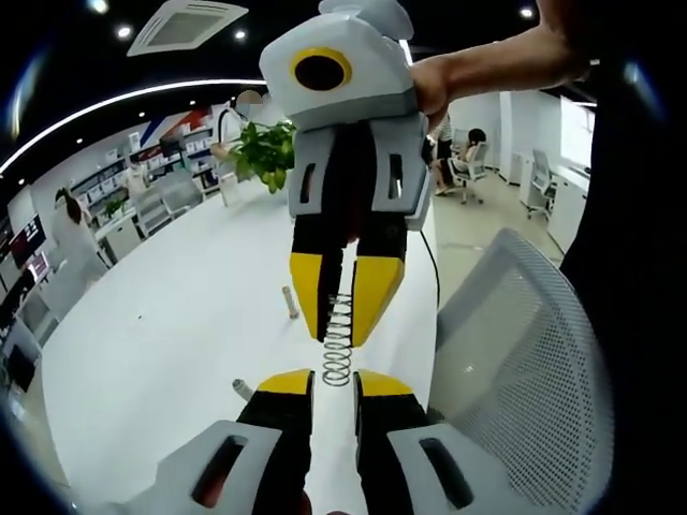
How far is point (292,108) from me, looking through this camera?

about 10.5 cm

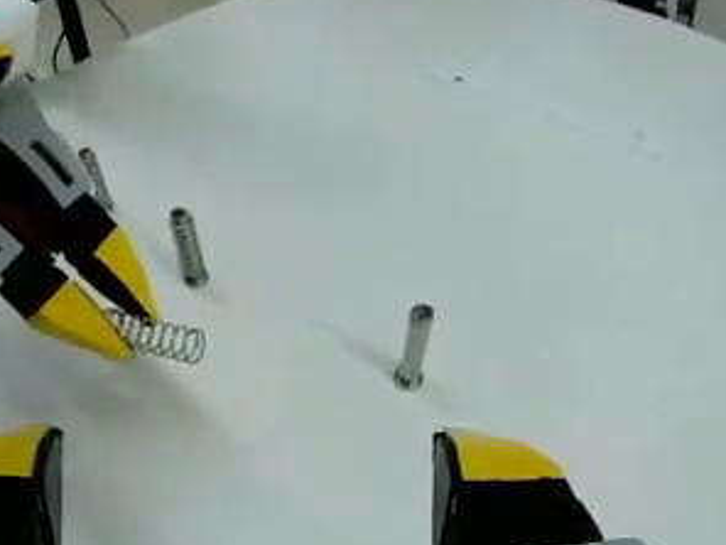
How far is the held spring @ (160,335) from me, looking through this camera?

about 22.5 cm

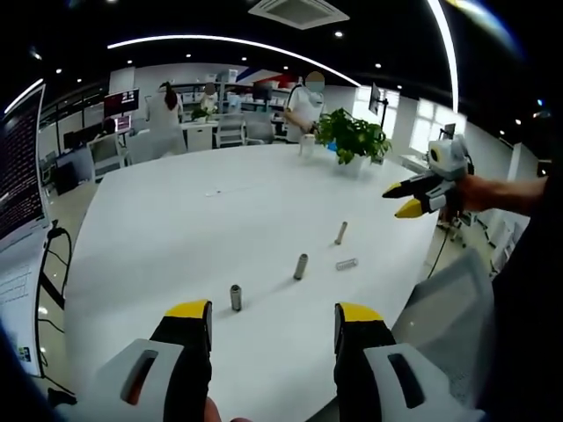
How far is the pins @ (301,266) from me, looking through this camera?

about 31.3 cm

